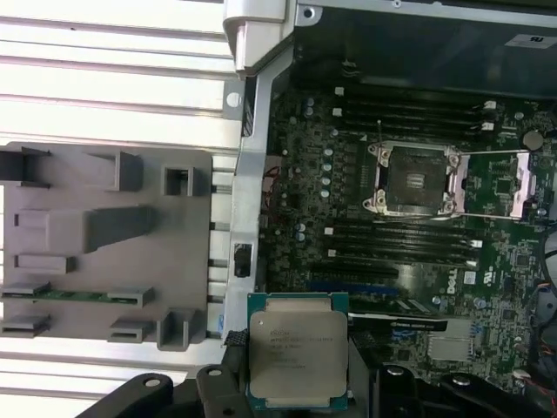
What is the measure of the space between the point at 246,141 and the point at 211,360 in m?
0.268

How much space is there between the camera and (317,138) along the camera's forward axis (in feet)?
1.154

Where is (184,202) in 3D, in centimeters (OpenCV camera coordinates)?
(-9.9, -1.1, 36.1)

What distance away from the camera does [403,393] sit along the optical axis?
3.73 inches

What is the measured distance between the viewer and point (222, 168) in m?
0.365

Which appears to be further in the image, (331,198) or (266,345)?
(331,198)

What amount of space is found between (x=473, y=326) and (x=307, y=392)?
0.952 ft

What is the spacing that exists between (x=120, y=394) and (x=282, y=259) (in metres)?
0.272

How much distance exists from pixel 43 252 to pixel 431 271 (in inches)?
16.10

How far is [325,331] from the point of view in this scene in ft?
0.473

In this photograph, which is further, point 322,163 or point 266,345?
point 322,163

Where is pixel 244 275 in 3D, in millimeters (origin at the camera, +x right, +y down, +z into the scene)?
(-20, 37, 204)

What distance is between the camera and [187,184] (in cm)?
35.0

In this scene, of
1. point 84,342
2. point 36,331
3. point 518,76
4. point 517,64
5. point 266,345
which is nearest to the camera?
point 266,345

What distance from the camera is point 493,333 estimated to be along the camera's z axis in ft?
1.189

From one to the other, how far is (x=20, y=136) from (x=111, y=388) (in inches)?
11.49

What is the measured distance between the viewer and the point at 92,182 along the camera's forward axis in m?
0.358

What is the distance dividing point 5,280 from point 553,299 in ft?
1.941

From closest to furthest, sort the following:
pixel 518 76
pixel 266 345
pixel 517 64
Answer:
pixel 266 345, pixel 517 64, pixel 518 76

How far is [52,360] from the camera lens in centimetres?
37.7

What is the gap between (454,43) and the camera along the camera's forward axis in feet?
0.816

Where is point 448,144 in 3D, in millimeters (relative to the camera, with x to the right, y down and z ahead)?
(175, -70, 351)

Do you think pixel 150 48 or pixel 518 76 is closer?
pixel 518 76
